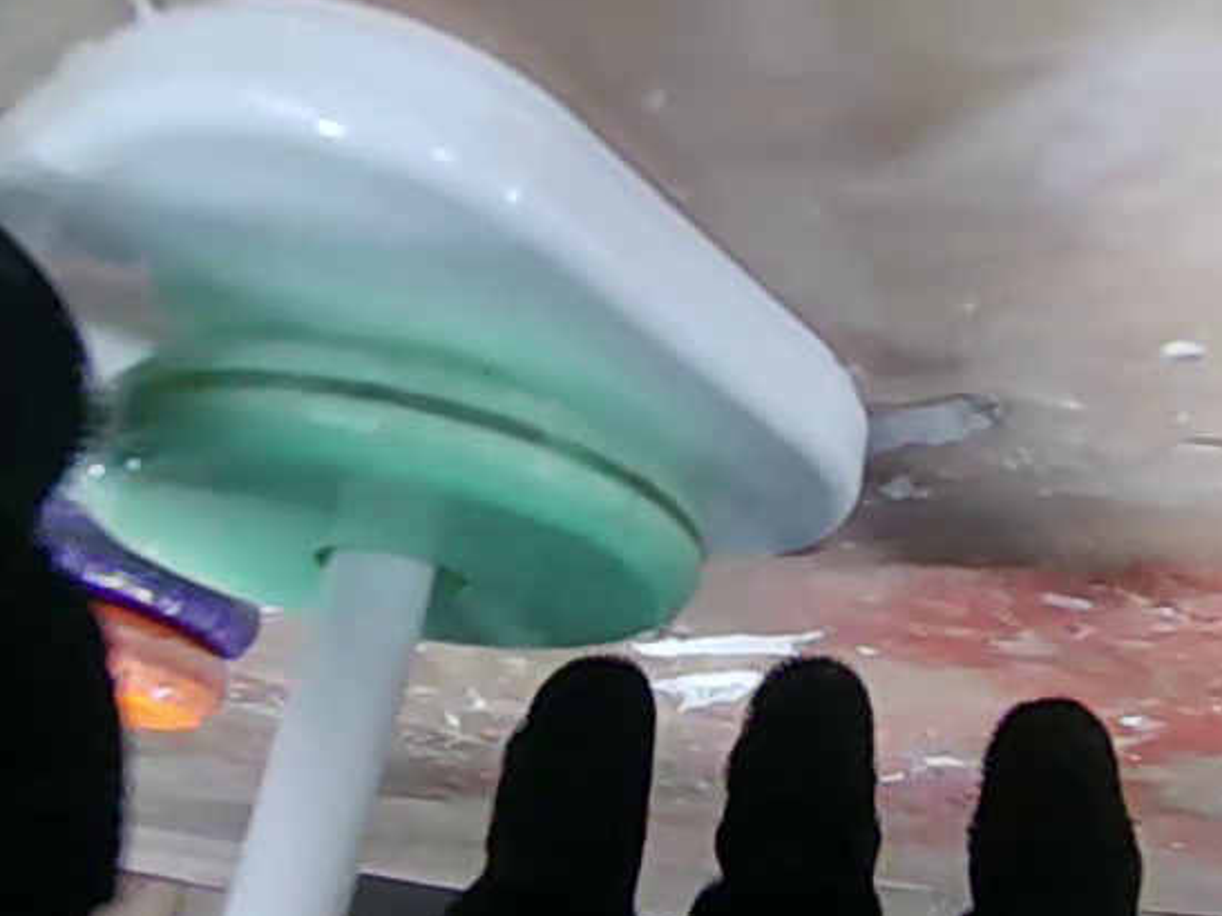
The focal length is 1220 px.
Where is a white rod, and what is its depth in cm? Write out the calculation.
Location: (316, 778)
Edge pixels: (267, 764), (373, 793)
Span in the image = √((373 − 267)² + (793 − 764)²) = 110 px
True span ≈ 1.0 cm
Distance = focal length × true span / span in the image = 1220 × 1.0 / 110 = 11.1 cm
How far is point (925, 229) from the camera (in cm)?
10.2
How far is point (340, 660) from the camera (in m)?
0.117
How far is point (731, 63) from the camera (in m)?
0.087
